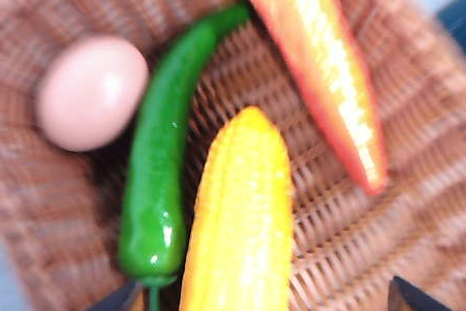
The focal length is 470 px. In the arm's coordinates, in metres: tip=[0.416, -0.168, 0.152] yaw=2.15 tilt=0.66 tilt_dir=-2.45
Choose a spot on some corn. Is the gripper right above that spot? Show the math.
Corn: pixel (234, 282)
Spot straight below the gripper: (285, 302)
Error right in the picture ≈ -0.019 m
Error up in the picture ≈ 0.007 m
Picture right, in the arm's axes = (cos(yaw), sin(yaw)) = (cos(2.15), sin(2.15)) = (-0.547, 0.837)
Picture up, in the arm's axes = (-sin(yaw), cos(yaw)) = (-0.837, -0.547)
Move = error right × picture right + error up × picture up = -0.019 × (-0.547, 0.837) + 0.007 × (-0.837, -0.547) = (0.005, -0.020) m
New position = tip + move = (0.416, -0.168) + (0.005, -0.020) = (0.421, -0.188) m
Length of the move = √(0.005² + (-0.020)²) = 0.021 m
Lined up (within 0.02 m)? 0.021 ≥ 0.02, so no
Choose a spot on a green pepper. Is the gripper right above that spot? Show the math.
Green pepper: pixel (161, 168)
Spot straight below the gripper: (285, 302)
Error right in the picture ≈ -0.056 m
Error up in the picture ≈ 0.061 m
Picture right, in the arm's axes = (cos(yaw), sin(yaw)) = (cos(2.15), sin(2.15)) = (-0.547, 0.837)
Picture up, in the arm's axes = (-sin(yaw), cos(yaw)) = (-0.837, -0.547)
Move = error right × picture right + error up × picture up = -0.056 × (-0.547, 0.837) + 0.061 × (-0.837, -0.547) = (-0.020, -0.080) m
New position = tip + move = (0.416, -0.168) + (-0.020, -0.080) = (0.396, -0.248) m
Length of the move = √((-0.020)² + (-0.080)²) = 0.082 m
Lined up (within 0.02 m)? 0.082 ≥ 0.02, so no
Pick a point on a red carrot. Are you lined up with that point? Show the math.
Red carrot: pixel (311, 34)
Spot straight below the gripper: (285, 302)
Error right in the picture ≈ 0.015 m
Error up in the picture ≈ 0.116 m
Picture right, in the arm's axes = (cos(yaw), sin(yaw)) = (cos(2.15), sin(2.15)) = (-0.547, 0.837)
Picture up, in the arm's axes = (-sin(yaw), cos(yaw)) = (-0.837, -0.547)
Move = error right × picture right + error up × picture up = 0.015 × (-0.547, 0.837) + 0.116 × (-0.837, -0.547) = (-0.105, -0.051) m
New position = tip + move = (0.416, -0.168) + (-0.105, -0.051) = (0.311, -0.219) m
Length of the move = √((-0.105)² + (-0.051)²) = 0.117 m
Lined up (within 0.02 m)? 0.117 ≥ 0.02, so no
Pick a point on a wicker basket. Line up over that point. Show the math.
Wicker basket: pixel (445, 199)
Spot straight below the gripper: (285, 302)
Error right in the picture ≈ 0.074 m
Error up in the picture ≈ 0.045 m
Picture right, in the arm's axes = (cos(yaw), sin(yaw)) = (cos(2.15), sin(2.15)) = (-0.547, 0.837)
Picture up, in the arm's axes = (-sin(yaw), cos(yaw)) = (-0.837, -0.547)
Move = error right × picture right + error up × picture up = 0.074 × (-0.547, 0.837) + 0.045 × (-0.837, -0.547) = (-0.078, 0.037) m
New position = tip + move = (0.416, -0.168) + (-0.078, 0.037) = (0.338, -0.131) m
Length of the move = √((-0.078)² + 0.037²) = 0.086 m
Already lined up (within 0.02 m)? 0.086 ≥ 0.02, so no
